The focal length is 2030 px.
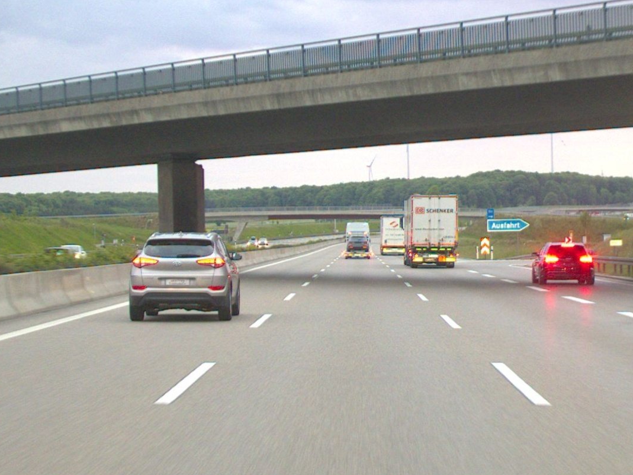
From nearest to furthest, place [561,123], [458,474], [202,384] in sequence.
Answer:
[458,474] < [202,384] < [561,123]

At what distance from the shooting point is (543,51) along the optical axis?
62074 millimetres

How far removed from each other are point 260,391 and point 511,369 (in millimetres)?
4548

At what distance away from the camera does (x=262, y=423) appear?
16262mm

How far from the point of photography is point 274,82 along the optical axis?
242 feet

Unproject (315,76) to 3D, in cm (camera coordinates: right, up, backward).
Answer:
(-3, 563, -7165)

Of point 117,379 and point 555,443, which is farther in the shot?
point 117,379

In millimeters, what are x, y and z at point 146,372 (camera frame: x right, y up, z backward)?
(-1831, -1441, -21936)

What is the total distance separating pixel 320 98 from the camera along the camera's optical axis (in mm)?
71631

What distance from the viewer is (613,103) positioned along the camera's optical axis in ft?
214

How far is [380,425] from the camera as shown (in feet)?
52.9

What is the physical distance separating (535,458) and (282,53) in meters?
60.5

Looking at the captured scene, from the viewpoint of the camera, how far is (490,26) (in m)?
64.6

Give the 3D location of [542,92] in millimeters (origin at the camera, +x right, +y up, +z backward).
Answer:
(7512, 4801, -67172)

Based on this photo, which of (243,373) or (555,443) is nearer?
(555,443)

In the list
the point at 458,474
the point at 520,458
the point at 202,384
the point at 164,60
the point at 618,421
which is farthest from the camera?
the point at 164,60

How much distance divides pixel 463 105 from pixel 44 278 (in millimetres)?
31703

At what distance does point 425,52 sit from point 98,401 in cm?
5003

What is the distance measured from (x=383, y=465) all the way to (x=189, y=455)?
143 cm

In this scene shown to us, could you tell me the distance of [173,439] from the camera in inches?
588

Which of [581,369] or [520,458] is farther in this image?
[581,369]

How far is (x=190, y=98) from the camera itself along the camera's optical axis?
7834cm

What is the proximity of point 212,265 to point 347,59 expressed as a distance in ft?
120
